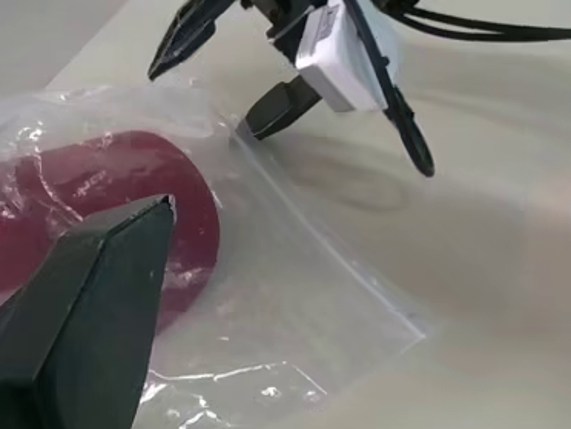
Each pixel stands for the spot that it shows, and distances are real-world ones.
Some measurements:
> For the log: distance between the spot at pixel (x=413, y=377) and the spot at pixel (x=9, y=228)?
roughly 170 mm
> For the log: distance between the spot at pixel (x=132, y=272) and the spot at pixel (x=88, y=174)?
roughly 202 mm
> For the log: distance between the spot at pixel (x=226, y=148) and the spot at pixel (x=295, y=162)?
roughly 41 mm
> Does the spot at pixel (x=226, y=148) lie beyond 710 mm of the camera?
Nope
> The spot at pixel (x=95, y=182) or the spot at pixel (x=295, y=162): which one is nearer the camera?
It's the spot at pixel (x=95, y=182).
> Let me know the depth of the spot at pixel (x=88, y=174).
It's 276 mm away.
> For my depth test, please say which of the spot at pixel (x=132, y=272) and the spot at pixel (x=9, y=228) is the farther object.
I'd go with the spot at pixel (x=9, y=228).
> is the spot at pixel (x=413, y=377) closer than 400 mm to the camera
Yep
